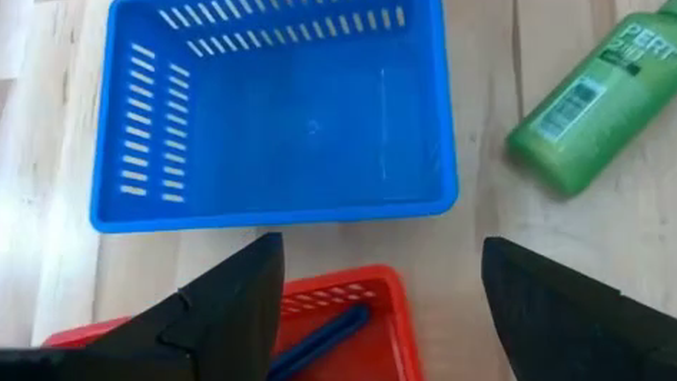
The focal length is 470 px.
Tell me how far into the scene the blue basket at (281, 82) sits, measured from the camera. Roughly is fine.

about 24 centimetres

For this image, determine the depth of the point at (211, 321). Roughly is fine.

about 7 centimetres

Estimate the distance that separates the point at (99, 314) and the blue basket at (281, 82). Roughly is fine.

about 15 centimetres

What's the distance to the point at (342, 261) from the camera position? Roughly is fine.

about 21 centimetres

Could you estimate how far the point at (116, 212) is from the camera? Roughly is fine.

about 20 centimetres

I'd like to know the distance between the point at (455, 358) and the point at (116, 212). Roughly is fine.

about 16 centimetres

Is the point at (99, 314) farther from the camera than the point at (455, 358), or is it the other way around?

the point at (99, 314)

